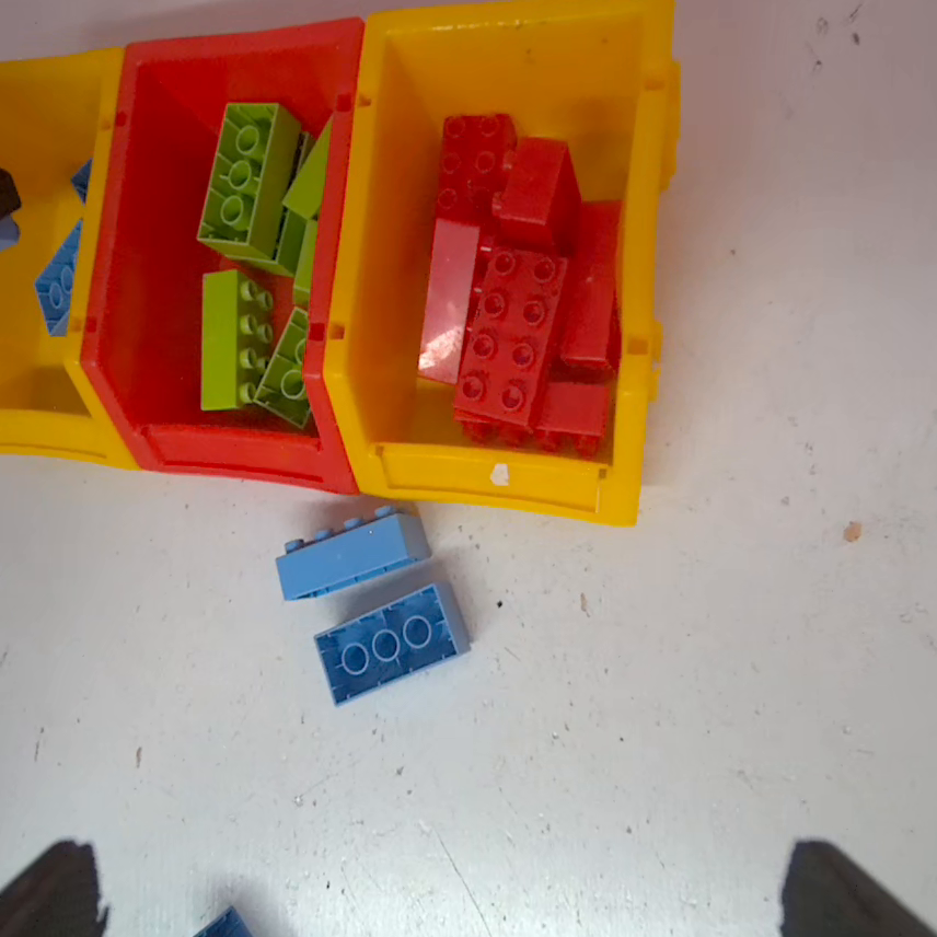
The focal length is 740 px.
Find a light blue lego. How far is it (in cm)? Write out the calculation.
Location: (353, 555)
Edges: (279, 579), (421, 527)
Apparent span = sqrt((421 - 279)^2 + (579 - 527)^2) = 151 px
Real span ≈ 6.9 cm
Depth = focal length * real span / apparent span = 740 * 6.9 / 151 = 33.8 cm
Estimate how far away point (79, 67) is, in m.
0.348
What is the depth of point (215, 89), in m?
0.344
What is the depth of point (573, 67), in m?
0.293
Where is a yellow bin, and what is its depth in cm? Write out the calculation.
Location: (564, 62)
Edges: (343, 224), (654, 256)
Apparent span = sqrt((654 - 343)^2 + (256 - 224)^2) = 313 px
Real span ≈ 11.9 cm
Depth = focal length * real span / apparent span = 740 * 11.9 / 313 = 28.1 cm
